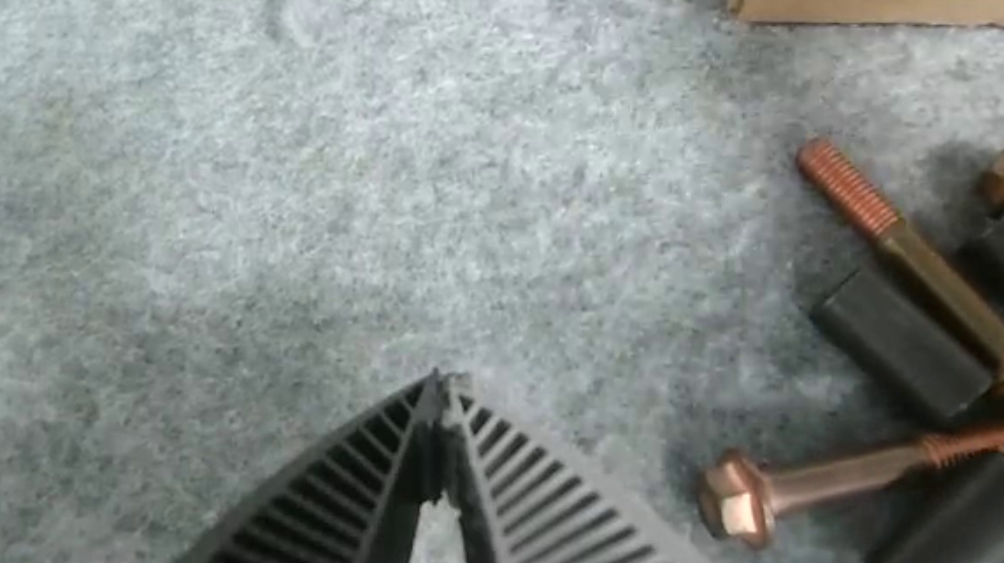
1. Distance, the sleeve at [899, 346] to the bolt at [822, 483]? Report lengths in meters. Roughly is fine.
0.03 meters
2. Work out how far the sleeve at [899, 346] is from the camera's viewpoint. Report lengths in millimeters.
167 millimeters
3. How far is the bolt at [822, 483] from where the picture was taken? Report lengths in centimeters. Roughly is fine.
16 centimeters
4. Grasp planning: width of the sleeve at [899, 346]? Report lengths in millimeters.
16 millimeters
